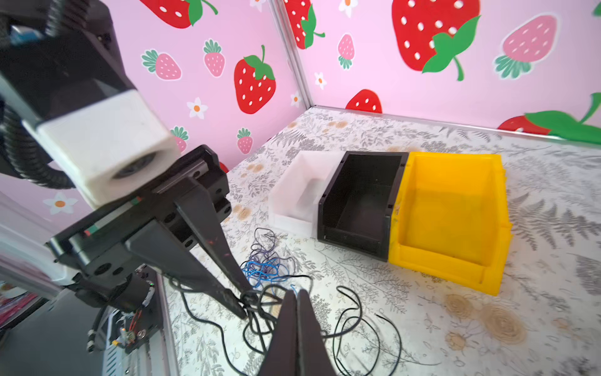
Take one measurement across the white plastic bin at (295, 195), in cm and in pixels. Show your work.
Actual size ≈ 18.5 cm
Opposite edges: (287, 231), (314, 151)
Apparent size = √((314 - 287)² + (231 - 151)²) = 84 px
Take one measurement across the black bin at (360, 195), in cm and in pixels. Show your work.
Actual size ≈ 18.2 cm
Opposite edges: (349, 249), (369, 152)
Apparent size = √((369 - 349)² + (249 - 152)²) = 99 px
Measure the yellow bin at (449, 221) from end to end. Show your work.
Actual size ≈ 18.3 cm
Opposite edges: (439, 277), (468, 154)
Apparent size = √((468 - 439)² + (277 - 154)²) = 126 px
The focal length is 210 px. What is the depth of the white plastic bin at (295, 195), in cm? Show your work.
Distance = focal length · actual size / apparent size = 210 · 18.5 / 84 = 46.2 cm
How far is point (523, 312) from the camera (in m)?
0.24
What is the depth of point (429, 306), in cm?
27.9
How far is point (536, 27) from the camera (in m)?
0.34
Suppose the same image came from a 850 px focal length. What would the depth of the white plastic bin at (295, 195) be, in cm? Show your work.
Distance = focal length · actual size / apparent size = 850 · 18.5 / 84 = 187.2 cm
